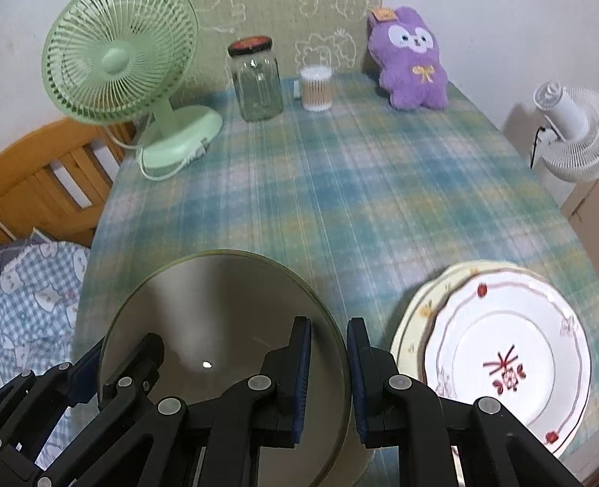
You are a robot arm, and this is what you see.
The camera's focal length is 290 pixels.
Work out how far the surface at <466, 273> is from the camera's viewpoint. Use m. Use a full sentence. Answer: The surface at <466, 273> lies at roughly 0.231 m from the camera.
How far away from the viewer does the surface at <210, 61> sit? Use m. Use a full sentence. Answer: From the viewpoint of this photo, the surface at <210, 61> is 0.481 m away.
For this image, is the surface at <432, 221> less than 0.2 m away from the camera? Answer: No.
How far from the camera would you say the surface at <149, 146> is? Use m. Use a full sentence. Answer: The camera is separated from the surface at <149, 146> by 0.444 m.
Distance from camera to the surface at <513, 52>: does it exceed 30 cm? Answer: Yes.
